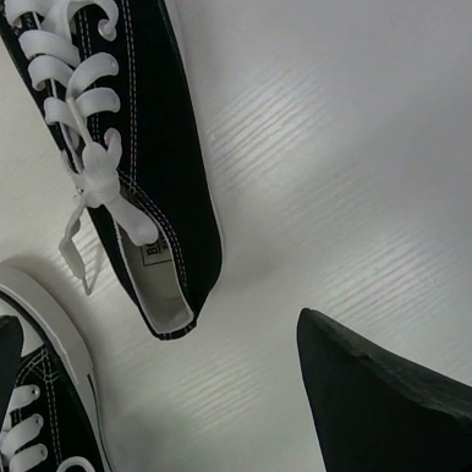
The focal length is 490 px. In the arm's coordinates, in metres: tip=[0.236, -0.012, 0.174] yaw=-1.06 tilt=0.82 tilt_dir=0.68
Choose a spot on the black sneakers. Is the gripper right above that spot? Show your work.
Black sneakers: pixel (160, 149)
Spot straight below the gripper: (199, 289)
Gap right in the image ~ -0.017 m
Gap up in the image ~ 0.068 m
Image right, in the arm's axes = (cos(yaw), sin(yaw)) = (cos(-1.06), sin(-1.06)) = (0.489, -0.872)
Image up, in the arm's axes = (-sin(yaw), cos(yaw)) = (0.872, 0.489)
Move = gap right * image right + gap up * image up = -0.017 * (0.489, -0.872) + 0.068 * (0.872, 0.489) = (0.051, 0.048) m
New position = tip + move = (0.236, -0.012) + (0.051, 0.048) = (0.287, 0.036) m
Length of the move = sqrt(0.051**2 + 0.048**2) = 0.070 m
Lined up (within 0.02 m)? 0.070 >= 0.02, so no
